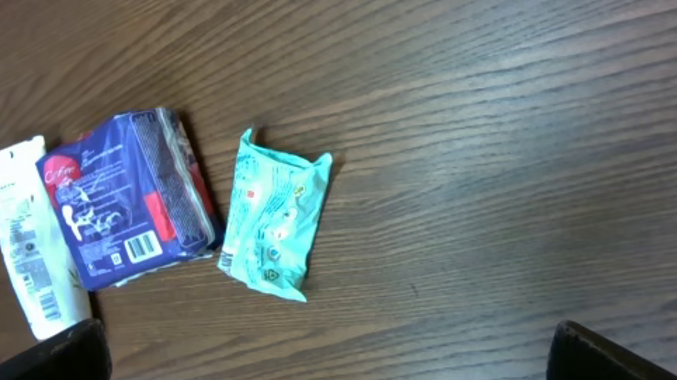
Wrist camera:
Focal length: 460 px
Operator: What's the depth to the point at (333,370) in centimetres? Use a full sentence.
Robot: The z-distance from the camera to the point at (333,370) is 35.4 cm.
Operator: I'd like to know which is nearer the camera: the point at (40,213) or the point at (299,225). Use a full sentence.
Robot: Of the point at (299,225) and the point at (40,213), the one nearer the lens is the point at (299,225).
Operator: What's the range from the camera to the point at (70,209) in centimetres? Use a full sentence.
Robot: The distance between the lens and the point at (70,209) is 36.4 cm.
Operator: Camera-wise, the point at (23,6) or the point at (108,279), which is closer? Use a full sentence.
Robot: Of the point at (23,6) and the point at (108,279), the lower depth value goes to the point at (108,279).
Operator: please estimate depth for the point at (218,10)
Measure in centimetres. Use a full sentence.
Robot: The depth of the point at (218,10) is 35.9 cm.
